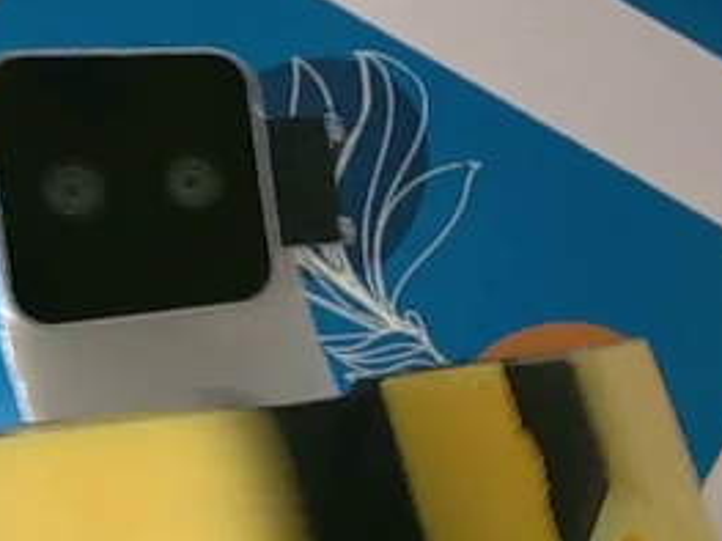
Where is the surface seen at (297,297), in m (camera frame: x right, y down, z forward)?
(-0.010, 0.005, 0.183)

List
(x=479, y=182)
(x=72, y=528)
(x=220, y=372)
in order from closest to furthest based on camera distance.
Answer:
(x=72, y=528), (x=220, y=372), (x=479, y=182)

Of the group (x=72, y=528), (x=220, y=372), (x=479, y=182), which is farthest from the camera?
(x=479, y=182)

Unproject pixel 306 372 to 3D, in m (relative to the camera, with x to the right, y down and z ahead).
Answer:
(-0.008, 0.017, 0.178)

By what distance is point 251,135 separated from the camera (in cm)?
18.6

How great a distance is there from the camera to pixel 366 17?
2.643 ft

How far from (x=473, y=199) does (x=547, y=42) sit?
12.8 centimetres

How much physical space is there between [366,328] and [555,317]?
0.137 m

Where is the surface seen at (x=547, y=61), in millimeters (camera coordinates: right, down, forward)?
(137, -153, 791)

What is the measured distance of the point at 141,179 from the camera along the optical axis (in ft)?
0.587

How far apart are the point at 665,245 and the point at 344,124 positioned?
0.249m

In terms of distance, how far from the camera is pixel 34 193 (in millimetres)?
173

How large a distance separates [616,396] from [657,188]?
699 millimetres

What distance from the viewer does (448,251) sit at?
2.577 feet

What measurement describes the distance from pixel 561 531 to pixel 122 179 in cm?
9.9

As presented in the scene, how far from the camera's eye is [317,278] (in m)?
0.795

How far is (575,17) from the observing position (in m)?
0.792

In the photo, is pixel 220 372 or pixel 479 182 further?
pixel 479 182

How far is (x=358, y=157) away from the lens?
2.615ft

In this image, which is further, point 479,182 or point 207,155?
point 479,182

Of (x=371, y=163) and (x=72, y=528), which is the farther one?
(x=371, y=163)

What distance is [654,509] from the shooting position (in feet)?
0.345

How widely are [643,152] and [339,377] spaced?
27.6cm
